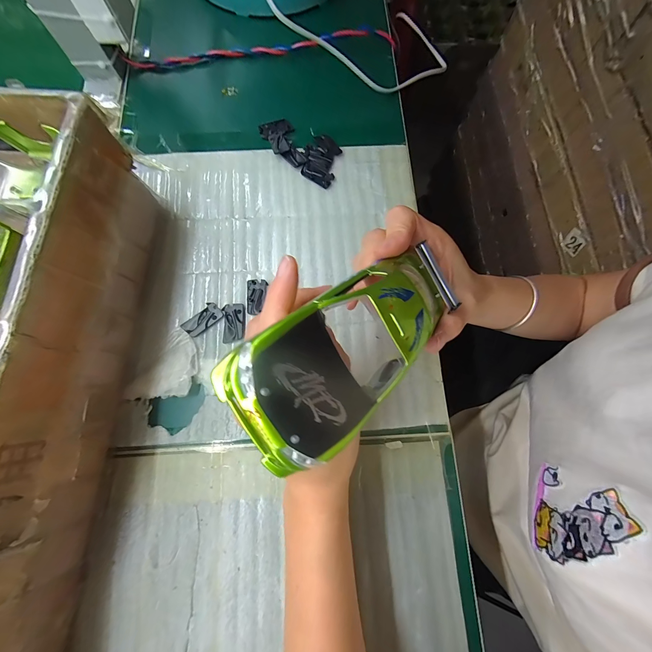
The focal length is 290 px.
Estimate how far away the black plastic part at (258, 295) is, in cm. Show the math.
Edges: (256, 279), (255, 315)
True span ≈ 3.2 cm
Apparent span = √((256 − 255)² + (315 − 279)²) = 36 px
Depth = focal length × true span ÷ apparent span = 290 × 3.2 ÷ 36 = 25.8 cm
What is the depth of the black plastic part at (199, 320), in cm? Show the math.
Edges: (187, 333), (219, 307)
True span ≈ 3.5 cm
Apparent span = √((219 − 187)² + (333 − 307)²) = 41 px
Depth = focal length × true span ÷ apparent span = 290 × 3.5 ÷ 41 = 24.8 cm
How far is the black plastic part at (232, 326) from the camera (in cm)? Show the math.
Edges: (234, 303), (234, 343)
True span ≈ 3.4 cm
Apparent span = 343 − 303 = 40 px
Depth = focal length × true span ÷ apparent span = 290 × 3.4 ÷ 40 = 24.6 cm
